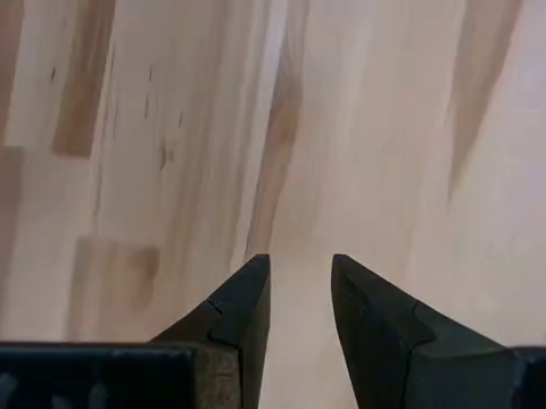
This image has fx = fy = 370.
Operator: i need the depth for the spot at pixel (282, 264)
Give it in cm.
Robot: The depth is 19.7cm.
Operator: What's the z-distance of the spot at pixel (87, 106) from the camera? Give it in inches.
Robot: 7.4in from the camera.
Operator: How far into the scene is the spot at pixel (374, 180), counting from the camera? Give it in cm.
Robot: Around 19.8cm.
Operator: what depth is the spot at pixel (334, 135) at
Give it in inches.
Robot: I'd say 7.7in.
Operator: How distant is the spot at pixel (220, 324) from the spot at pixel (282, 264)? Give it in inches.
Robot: About 5.3in, straight-line.
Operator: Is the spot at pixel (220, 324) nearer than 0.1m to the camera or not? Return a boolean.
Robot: true
